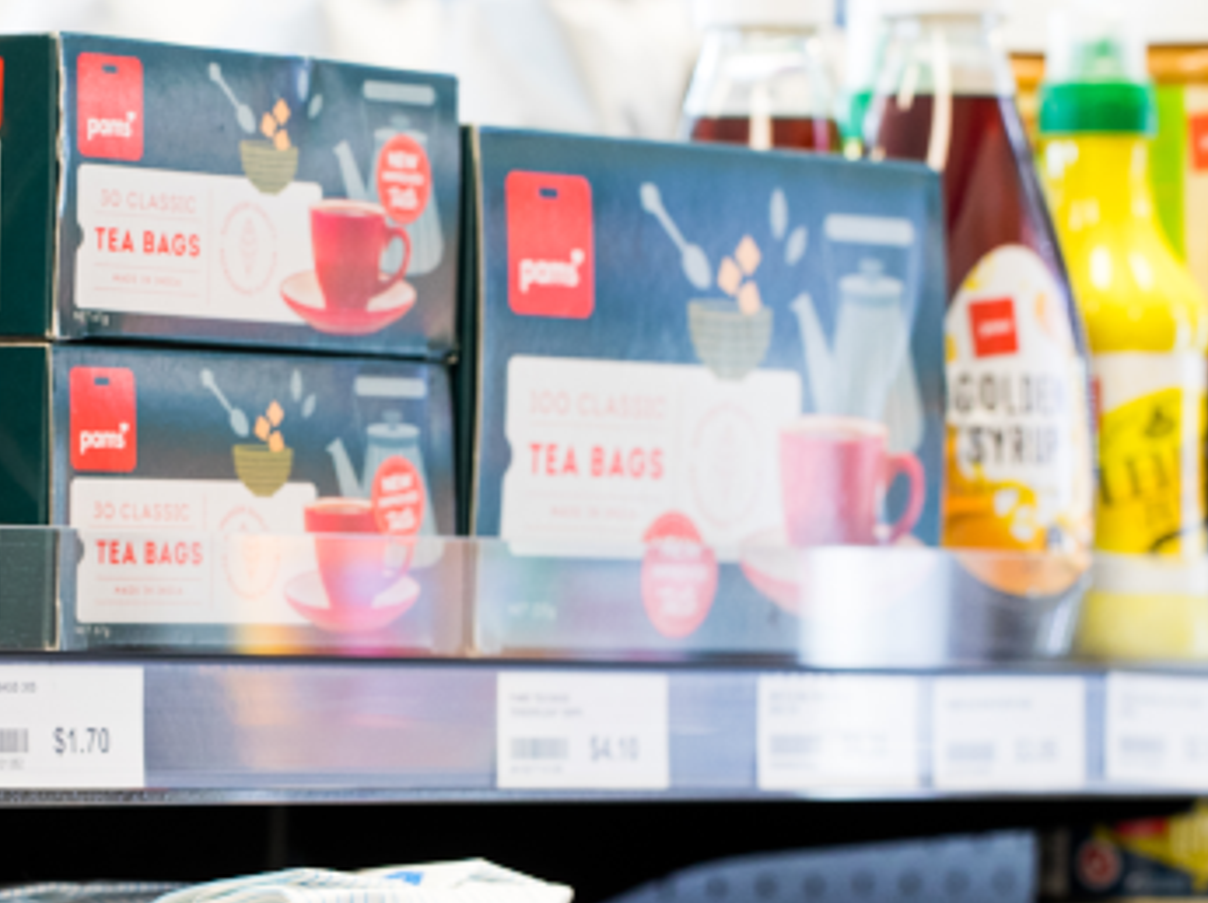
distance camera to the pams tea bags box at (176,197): 111.0 centimetres.
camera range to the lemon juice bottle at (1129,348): 127.9 centimetres.
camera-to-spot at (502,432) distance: 116.1 centimetres.
